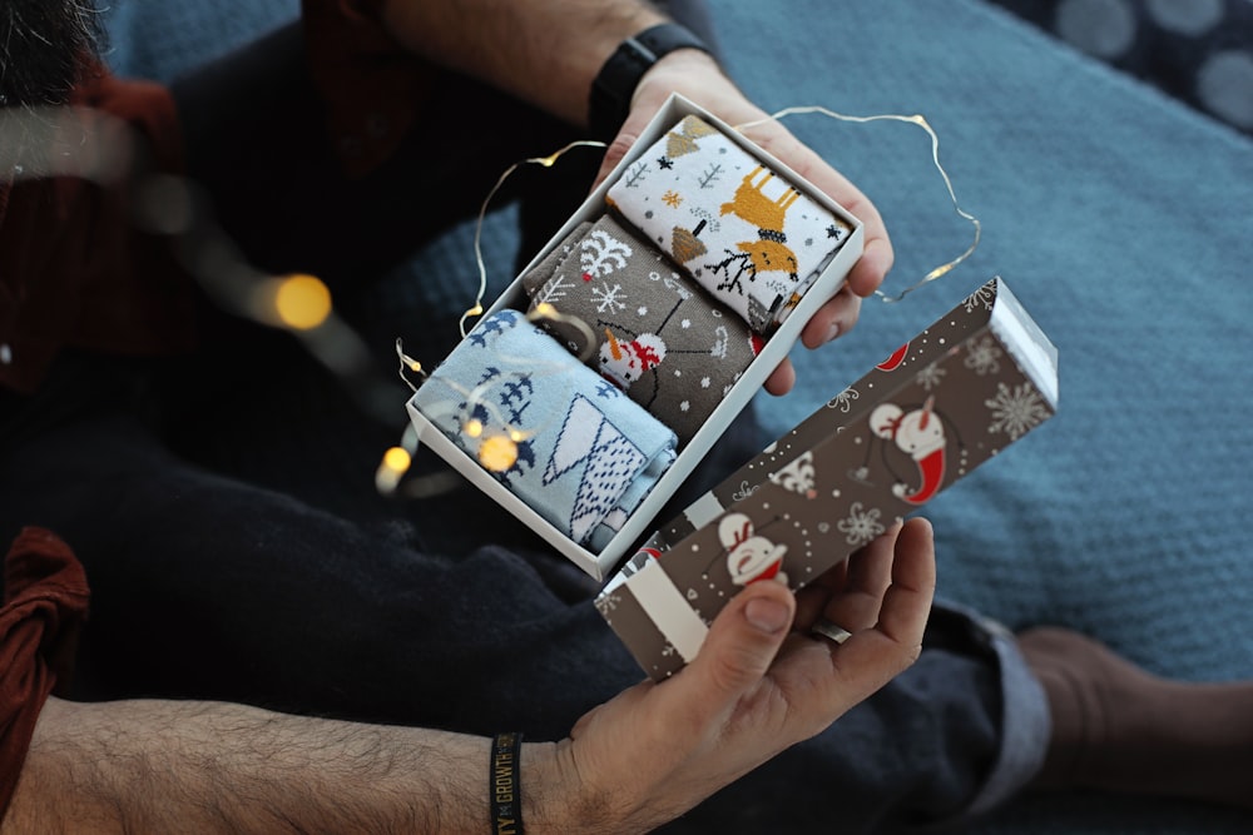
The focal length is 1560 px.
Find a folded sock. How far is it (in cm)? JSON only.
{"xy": [546, 427], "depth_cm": 72.0}
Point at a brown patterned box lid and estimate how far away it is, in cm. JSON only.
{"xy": [841, 473], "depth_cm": 65.2}
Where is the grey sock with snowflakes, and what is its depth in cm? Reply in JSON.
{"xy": [643, 322], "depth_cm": 74.6}
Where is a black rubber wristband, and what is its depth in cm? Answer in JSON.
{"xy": [630, 74], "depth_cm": 86.4}
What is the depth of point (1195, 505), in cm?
111.0
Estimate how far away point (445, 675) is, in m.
0.83
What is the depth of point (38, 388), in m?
0.95
